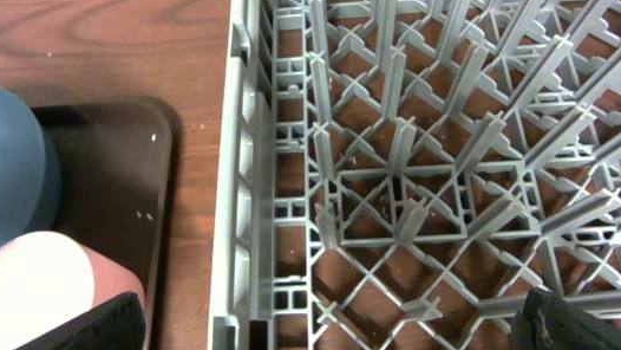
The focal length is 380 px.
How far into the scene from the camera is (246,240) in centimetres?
22.9

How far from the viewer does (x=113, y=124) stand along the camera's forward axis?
359 millimetres

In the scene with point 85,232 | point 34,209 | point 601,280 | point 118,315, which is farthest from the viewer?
point 85,232

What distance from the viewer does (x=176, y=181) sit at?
0.333 meters

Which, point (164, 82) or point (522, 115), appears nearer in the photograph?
point (522, 115)

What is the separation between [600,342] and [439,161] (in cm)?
24.4

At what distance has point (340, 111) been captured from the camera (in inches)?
13.14

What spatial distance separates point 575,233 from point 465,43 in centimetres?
18.5

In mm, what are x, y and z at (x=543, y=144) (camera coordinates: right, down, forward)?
(165, -21, 263)

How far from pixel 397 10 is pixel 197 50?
0.199 meters

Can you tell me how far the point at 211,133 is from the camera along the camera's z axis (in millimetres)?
348

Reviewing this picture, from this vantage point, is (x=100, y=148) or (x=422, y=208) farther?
(x=100, y=148)

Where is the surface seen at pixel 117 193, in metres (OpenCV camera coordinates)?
(-0.165, 0.016, 0.333)

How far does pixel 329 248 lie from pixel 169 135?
170 mm

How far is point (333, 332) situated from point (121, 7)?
394mm

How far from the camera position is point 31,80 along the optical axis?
0.393 metres

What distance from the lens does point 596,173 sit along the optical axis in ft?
0.907

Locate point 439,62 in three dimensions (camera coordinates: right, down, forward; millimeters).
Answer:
(114, -99, 334)

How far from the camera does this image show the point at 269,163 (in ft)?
0.993

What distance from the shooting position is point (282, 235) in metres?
0.300

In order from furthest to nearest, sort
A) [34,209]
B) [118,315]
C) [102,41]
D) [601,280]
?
[102,41] > [34,209] > [601,280] > [118,315]

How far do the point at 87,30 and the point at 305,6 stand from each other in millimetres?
232
